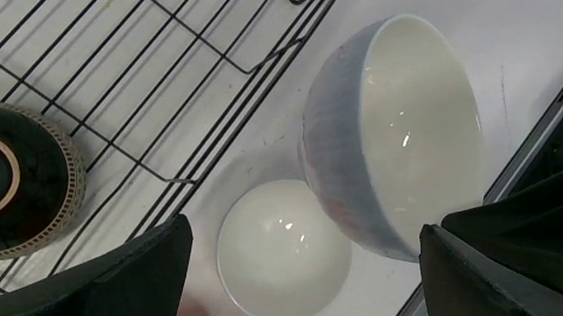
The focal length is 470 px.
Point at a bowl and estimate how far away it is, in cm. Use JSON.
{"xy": [283, 253], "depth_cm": 44.2}
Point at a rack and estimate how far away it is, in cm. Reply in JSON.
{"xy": [140, 18], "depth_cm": 40.0}
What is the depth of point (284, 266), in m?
0.442
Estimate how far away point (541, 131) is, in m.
0.567
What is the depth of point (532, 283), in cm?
9.6
